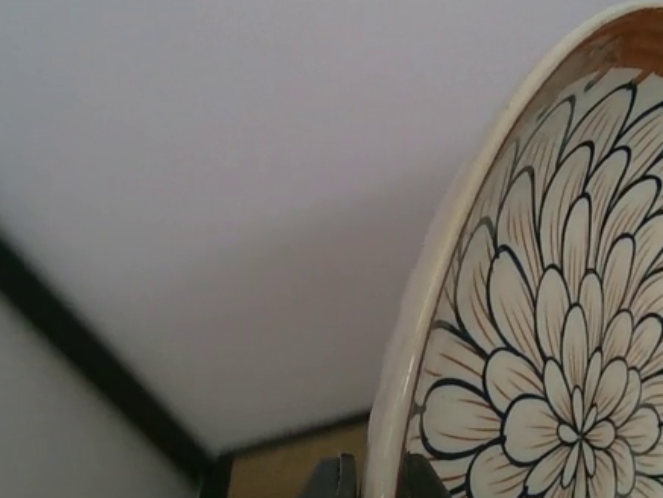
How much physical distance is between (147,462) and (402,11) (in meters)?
0.484

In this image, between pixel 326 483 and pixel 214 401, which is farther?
pixel 214 401

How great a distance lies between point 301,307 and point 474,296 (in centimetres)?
42.5

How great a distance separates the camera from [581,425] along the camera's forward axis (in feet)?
0.549

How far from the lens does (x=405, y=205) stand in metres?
0.490

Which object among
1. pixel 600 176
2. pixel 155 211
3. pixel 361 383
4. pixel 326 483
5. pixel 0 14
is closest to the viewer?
pixel 326 483

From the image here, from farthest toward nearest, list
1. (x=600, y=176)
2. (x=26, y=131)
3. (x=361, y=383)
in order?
(x=361, y=383) → (x=26, y=131) → (x=600, y=176)

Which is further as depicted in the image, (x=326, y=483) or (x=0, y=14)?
(x=0, y=14)

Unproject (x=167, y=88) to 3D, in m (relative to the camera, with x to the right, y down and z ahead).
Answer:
(-0.115, -0.113, 0.432)

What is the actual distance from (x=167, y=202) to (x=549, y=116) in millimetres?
392

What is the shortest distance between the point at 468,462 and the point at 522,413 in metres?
0.022

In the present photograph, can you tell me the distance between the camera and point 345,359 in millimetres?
595

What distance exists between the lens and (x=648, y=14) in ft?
0.437

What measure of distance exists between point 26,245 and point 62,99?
0.465 feet

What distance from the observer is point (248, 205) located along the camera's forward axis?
0.489 m

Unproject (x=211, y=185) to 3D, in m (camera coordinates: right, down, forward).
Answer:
(-0.094, -0.049, 0.478)

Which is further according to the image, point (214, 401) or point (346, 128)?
point (214, 401)

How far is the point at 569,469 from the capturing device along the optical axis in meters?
0.163

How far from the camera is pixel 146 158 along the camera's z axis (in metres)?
0.463

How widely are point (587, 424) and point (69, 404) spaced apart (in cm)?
48.2

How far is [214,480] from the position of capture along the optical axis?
0.643 meters

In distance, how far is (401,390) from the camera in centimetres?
8.2

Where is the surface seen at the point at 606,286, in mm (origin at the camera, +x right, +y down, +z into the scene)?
(82, 11, 171)
